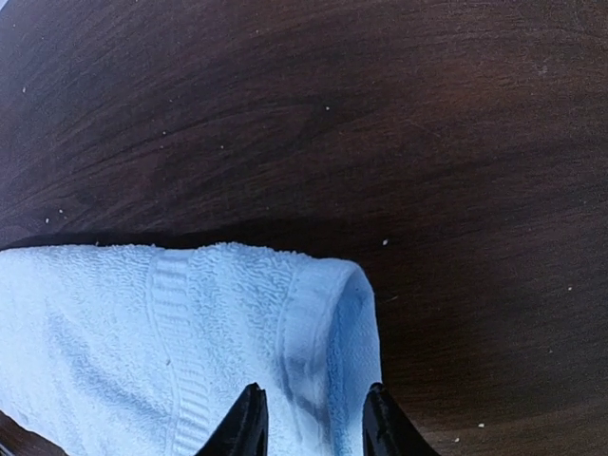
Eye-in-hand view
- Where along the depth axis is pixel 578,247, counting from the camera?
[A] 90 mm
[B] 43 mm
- A
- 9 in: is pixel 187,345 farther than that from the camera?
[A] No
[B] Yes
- A
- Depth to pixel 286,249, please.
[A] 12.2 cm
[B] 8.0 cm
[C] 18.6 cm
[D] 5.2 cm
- A
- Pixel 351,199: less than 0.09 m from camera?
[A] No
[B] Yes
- A
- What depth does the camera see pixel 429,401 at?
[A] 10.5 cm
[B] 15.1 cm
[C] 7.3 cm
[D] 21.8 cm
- A
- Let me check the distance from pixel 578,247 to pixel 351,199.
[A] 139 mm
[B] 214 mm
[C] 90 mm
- C
